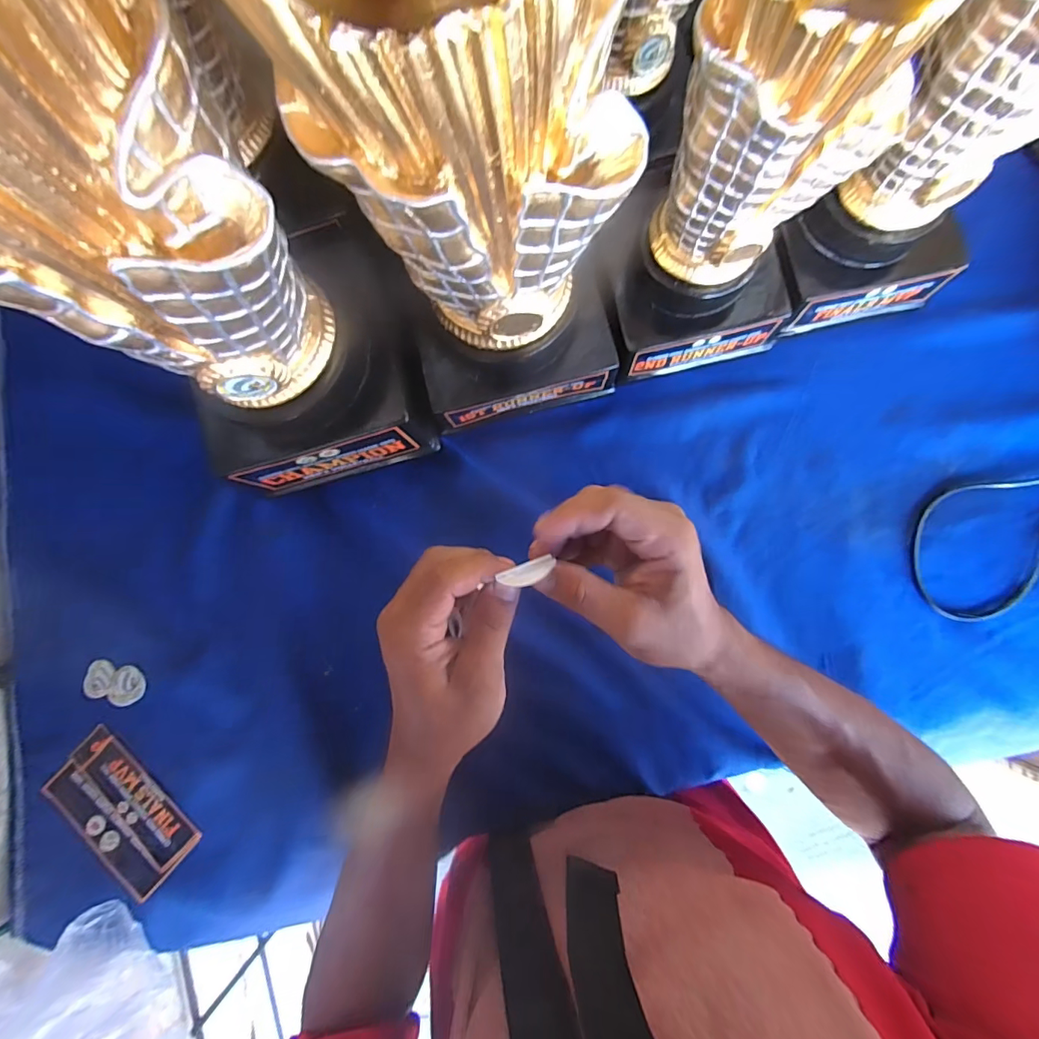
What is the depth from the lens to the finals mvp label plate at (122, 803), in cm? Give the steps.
Opposite edges: (70, 754), (173, 872)
Actual size across the line of sight ≈ 14.4 cm
Size in pixels = √((173 - 70)² + (872 - 754)²) = 157 px
Focal length ≈ 480 px
Distance = focal length × actual size / size in pixels = 480 × 14.4 / 157 = 44.0 cm
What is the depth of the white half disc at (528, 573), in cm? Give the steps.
Opposite edges: (496, 583), (556, 560)
Actual size across the line of sight ≈ 3.5 cm
Size in pixels = √((556 - 496)² + (583 - 560)²) = 64 px
Distance = focal length × actual size / size in pixels = 480 × 3.5 / 64 = 26.2 cm
